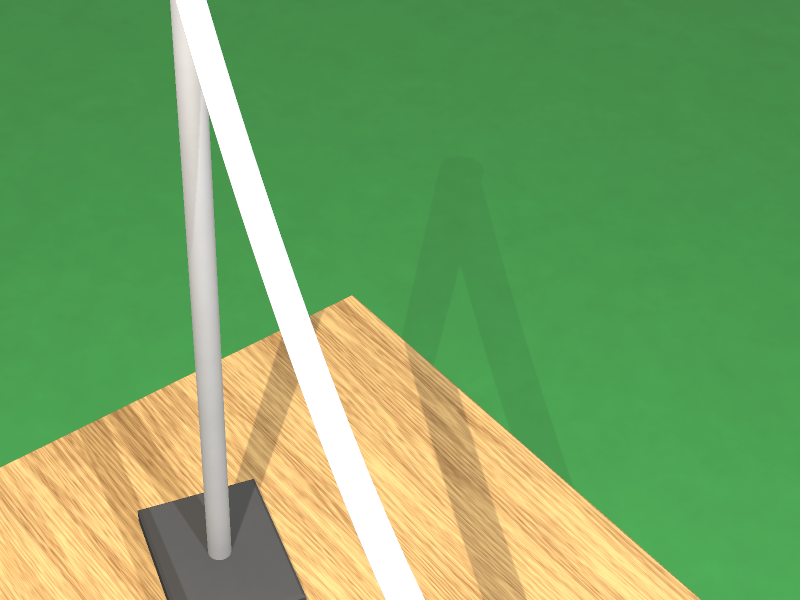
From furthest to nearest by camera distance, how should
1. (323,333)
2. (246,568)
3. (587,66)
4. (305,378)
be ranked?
(587,66) > (323,333) > (246,568) > (305,378)

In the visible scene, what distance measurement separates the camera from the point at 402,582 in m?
0.545

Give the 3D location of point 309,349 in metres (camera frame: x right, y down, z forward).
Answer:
(-0.038, 0.021, 0.599)

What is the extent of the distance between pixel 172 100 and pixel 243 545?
188.1 cm

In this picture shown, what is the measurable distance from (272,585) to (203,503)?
0.083 metres

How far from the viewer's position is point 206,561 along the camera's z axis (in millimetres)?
921

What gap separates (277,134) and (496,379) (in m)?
0.725

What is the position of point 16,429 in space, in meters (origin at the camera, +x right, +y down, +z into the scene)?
(-0.549, 0.185, 2.061)

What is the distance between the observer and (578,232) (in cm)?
246.0

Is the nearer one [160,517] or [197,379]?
[197,379]

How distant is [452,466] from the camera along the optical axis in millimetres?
1012

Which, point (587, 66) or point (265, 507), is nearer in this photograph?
point (265, 507)

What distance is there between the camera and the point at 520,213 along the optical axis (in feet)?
8.178

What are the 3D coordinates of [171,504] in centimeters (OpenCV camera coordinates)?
(-15.2, 13.6, 95.5)

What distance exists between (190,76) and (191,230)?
0.310ft

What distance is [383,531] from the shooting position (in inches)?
22.00

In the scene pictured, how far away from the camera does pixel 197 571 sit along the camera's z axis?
91.5 centimetres

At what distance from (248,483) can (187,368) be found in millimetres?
1218

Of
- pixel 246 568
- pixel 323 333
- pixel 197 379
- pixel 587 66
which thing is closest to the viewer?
pixel 197 379

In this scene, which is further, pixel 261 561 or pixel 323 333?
pixel 323 333

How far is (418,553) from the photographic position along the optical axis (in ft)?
3.125

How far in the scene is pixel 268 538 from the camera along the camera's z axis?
93.7 centimetres

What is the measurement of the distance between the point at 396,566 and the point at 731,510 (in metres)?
1.541
